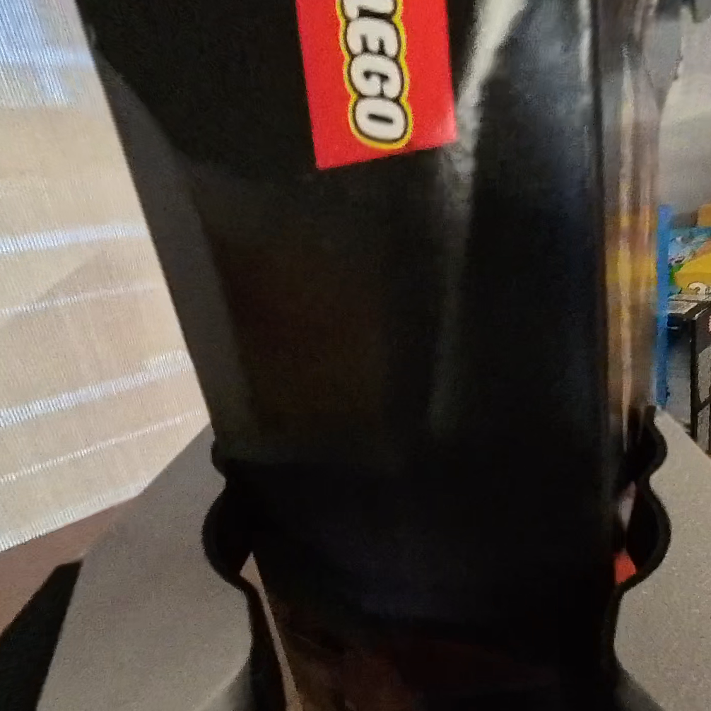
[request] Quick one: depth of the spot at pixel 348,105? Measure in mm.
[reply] 77 mm
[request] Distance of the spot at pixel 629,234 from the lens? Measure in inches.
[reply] 3 in
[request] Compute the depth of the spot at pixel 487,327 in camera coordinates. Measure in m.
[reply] 0.08 m
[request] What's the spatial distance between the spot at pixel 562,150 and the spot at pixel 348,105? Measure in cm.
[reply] 3 cm
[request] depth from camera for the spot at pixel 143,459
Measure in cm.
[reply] 64 cm
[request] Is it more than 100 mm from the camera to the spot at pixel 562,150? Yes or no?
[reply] No
